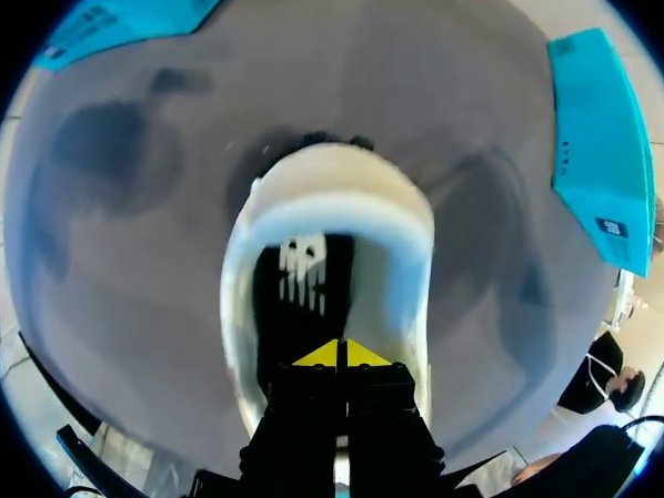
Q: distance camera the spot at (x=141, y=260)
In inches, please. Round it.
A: approximately 6 inches
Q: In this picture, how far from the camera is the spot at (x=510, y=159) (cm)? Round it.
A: approximately 17 centimeters
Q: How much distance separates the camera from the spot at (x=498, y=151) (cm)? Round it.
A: approximately 16 centimeters
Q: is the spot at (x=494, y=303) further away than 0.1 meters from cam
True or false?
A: true
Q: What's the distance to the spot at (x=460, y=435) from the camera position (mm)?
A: approximately 266 millimeters
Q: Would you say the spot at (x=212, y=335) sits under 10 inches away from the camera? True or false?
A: true
